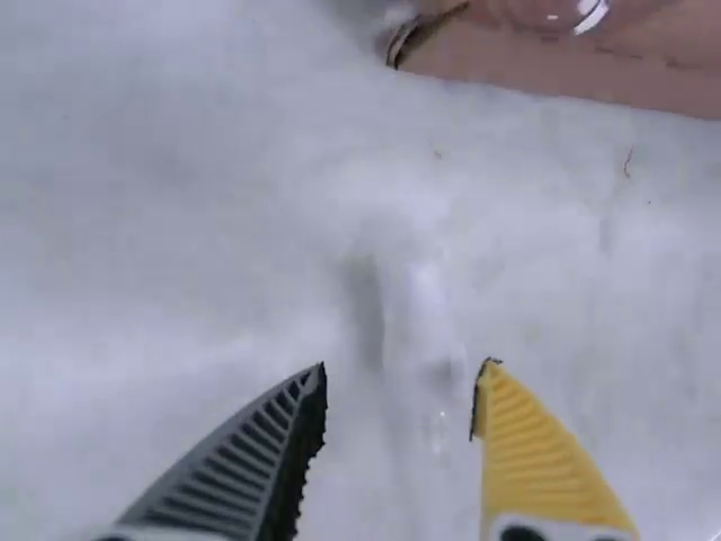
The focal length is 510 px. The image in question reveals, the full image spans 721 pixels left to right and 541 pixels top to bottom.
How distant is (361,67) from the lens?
0.140 metres

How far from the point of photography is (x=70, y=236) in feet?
0.449

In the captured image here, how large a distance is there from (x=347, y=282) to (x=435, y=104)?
0.057 m

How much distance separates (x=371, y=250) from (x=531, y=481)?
8.0 centimetres

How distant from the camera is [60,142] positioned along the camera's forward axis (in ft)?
0.430

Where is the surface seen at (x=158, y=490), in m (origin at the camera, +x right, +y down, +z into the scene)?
(-0.033, 0.036, 0.084)

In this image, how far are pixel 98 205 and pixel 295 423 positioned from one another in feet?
0.266

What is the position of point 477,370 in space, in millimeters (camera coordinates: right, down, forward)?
(37, 32, 166)

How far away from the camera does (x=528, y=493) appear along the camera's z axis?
0.282ft

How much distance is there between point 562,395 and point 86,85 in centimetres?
17.0

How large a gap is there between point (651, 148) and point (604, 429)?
0.316 ft

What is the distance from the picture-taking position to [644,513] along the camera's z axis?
19.2cm

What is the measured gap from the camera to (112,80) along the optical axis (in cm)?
13.0

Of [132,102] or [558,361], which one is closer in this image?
[132,102]

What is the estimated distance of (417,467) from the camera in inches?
6.73

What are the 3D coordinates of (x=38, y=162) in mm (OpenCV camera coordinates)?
(-83, -28, 131)

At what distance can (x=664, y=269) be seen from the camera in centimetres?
16.9

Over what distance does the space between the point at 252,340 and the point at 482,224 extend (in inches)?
3.06

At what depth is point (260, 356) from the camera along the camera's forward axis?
0.153 meters
